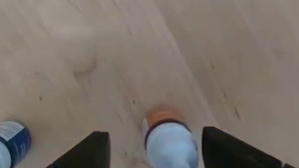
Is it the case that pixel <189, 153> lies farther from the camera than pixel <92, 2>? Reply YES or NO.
NO.
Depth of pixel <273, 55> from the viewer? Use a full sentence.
Pixel <273, 55> lies at roughly 0.128m from the camera.
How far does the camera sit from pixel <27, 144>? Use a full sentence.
The distance between the camera and pixel <27, 144> comes out to 0.122m.
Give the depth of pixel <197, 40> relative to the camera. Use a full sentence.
Pixel <197, 40> has a depth from the camera of 0.125m.
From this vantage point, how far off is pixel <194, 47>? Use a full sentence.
Seen from the camera, pixel <194, 47> lies at a depth of 0.125m.
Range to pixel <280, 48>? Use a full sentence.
Pixel <280, 48> is at a depth of 0.127m.
